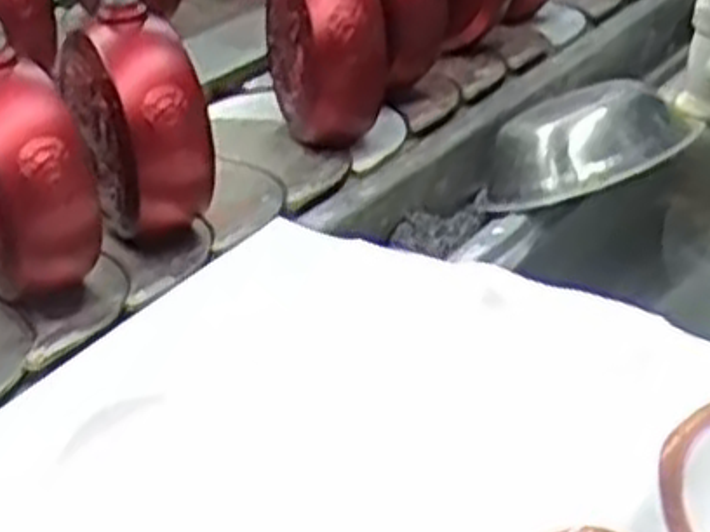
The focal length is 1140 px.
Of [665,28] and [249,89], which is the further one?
[665,28]

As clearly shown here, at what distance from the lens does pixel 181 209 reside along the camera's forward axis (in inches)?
28.14

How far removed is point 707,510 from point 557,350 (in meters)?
0.115

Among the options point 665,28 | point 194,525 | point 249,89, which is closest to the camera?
point 194,525

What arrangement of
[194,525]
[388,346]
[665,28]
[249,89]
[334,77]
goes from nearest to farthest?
[194,525] → [388,346] → [334,77] → [249,89] → [665,28]

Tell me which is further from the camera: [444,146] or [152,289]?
[444,146]

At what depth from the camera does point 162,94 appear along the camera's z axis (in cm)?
67.4

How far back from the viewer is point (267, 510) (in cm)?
62.9

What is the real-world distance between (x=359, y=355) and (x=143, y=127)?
7.39 inches

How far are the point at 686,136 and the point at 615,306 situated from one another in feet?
0.890

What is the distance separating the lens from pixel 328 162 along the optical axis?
823 millimetres

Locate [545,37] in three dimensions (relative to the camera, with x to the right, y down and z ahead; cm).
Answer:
(18.3, -22.1, 112.8)

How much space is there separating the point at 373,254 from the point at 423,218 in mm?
98

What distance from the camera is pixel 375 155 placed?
87.7cm

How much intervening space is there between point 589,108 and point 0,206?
1.455 feet

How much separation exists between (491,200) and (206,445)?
340mm

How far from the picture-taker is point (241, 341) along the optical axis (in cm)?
66.7

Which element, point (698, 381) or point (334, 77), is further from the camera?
point (334, 77)

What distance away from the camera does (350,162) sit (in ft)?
2.750

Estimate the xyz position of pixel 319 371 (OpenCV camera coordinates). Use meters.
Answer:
(-0.021, 0.062, 0.666)

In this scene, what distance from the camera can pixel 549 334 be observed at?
0.645m

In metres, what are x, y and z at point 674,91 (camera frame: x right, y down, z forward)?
(0.279, -0.153, 1.030)

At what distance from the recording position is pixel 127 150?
0.689 m
